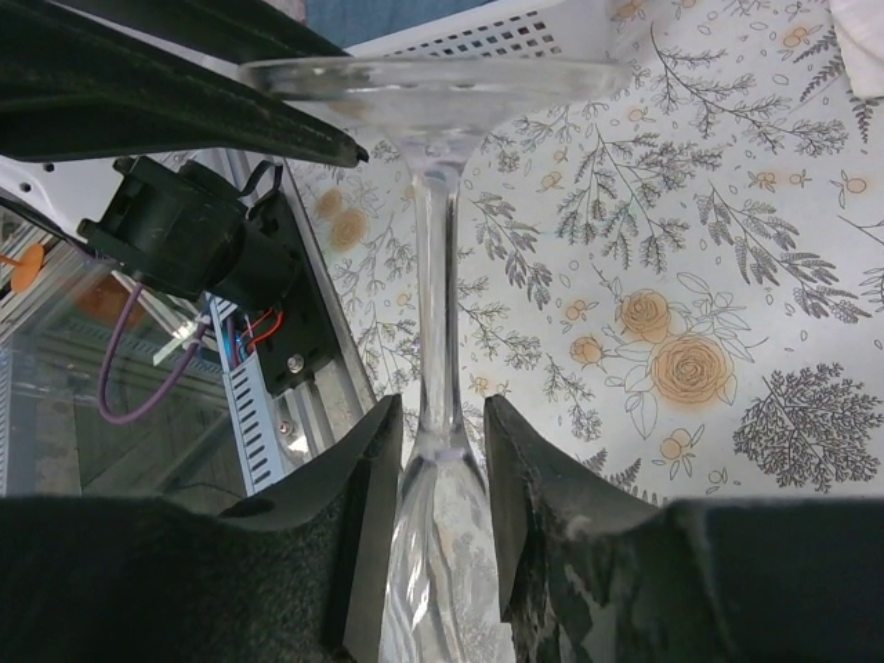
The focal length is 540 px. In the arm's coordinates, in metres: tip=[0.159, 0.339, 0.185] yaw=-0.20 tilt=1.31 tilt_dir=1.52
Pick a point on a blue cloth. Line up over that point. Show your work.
Blue cloth: at (346, 21)
Where the gripper would land: (605, 482)
Error right in the image ≈ -0.156 m
Error up in the image ≈ 0.378 m
Image right, in the arm's axes = (cos(yaw), sin(yaw)) = (cos(-0.20), sin(-0.20)) = (0.980, -0.199)
Image up, in the arm's axes = (-sin(yaw), cos(yaw)) = (0.199, 0.980)
Move = error right × image right + error up × image up = -0.156 × (0.980, -0.199) + 0.378 × (0.199, 0.980) = (-0.078, 0.401) m
Target = tip + move = (0.159, 0.339) + (-0.078, 0.401) = (0.081, 0.740) m
Length of the move = √((-0.078)² + 0.401²) = 0.409 m
Lined up to begin with (within 0.02 m)? 0.409 ≥ 0.02, so no
